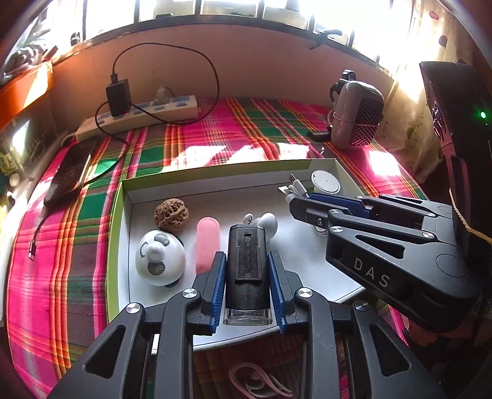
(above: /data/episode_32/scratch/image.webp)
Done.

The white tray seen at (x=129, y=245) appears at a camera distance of 14.7 cm.
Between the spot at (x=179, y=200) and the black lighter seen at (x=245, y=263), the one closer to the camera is the black lighter seen at (x=245, y=263).
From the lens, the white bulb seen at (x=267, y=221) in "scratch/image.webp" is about 15.5 cm away.
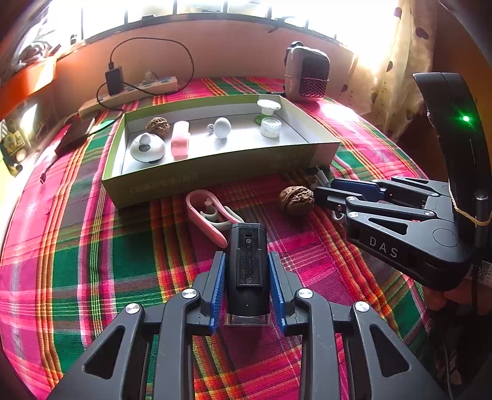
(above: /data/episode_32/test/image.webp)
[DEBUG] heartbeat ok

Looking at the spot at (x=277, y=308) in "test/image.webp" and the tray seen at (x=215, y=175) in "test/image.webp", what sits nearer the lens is the spot at (x=277, y=308) in "test/image.webp".
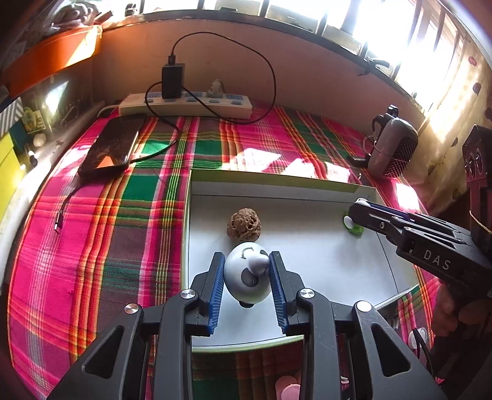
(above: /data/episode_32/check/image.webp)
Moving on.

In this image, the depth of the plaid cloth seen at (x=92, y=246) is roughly 13.3 cm.
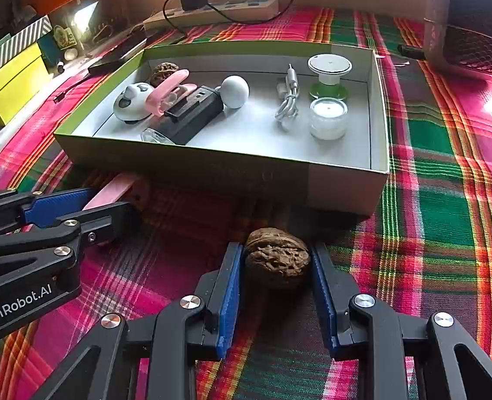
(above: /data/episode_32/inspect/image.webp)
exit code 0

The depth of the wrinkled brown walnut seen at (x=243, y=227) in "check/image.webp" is 15.2 cm.
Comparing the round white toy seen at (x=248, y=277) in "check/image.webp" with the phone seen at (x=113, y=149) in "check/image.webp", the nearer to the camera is the round white toy.
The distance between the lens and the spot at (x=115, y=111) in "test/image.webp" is 29.2 cm.
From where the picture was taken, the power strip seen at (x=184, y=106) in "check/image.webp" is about 28.8 cm away.
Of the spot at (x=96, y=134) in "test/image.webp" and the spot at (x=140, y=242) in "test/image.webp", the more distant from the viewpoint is the spot at (x=96, y=134) in "test/image.webp".
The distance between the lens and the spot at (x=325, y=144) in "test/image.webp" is 18.3 cm.
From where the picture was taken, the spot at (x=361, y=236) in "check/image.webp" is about 20.6 cm away.
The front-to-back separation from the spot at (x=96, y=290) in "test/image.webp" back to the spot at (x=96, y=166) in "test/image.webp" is 8.0 cm.
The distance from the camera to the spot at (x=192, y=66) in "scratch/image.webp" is 32.8 cm.
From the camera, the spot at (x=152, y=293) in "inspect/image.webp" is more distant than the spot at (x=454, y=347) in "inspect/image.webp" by 8.1 cm.
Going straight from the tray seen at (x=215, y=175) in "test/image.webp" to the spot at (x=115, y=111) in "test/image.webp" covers 33.3 cm.
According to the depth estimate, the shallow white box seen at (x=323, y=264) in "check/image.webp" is 17.2 cm from the camera.
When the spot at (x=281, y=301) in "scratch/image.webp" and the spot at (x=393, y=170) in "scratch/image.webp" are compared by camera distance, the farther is the spot at (x=393, y=170) in "scratch/image.webp".
